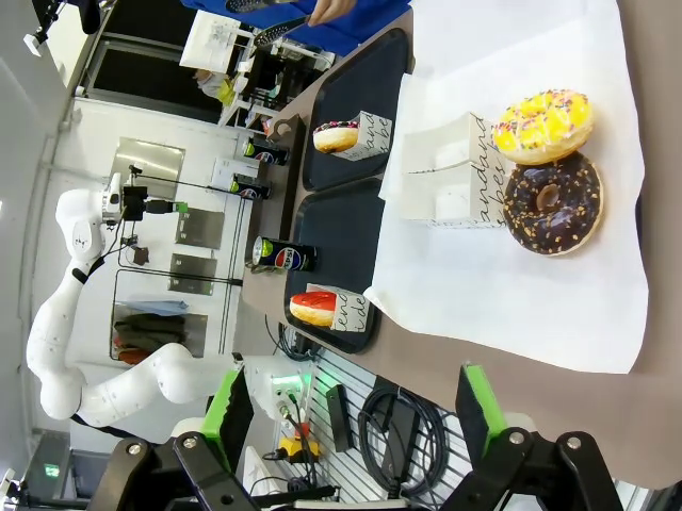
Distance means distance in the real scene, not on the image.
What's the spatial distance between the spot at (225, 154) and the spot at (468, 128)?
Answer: About 363.8 centimetres, straight-line.
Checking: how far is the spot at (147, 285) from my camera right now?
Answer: The depth is 348.9 centimetres.
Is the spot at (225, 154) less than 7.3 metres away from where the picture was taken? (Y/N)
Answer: Y
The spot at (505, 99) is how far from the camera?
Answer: Its depth is about 34.4 centimetres.
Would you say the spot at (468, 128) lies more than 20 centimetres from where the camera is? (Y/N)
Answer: Y
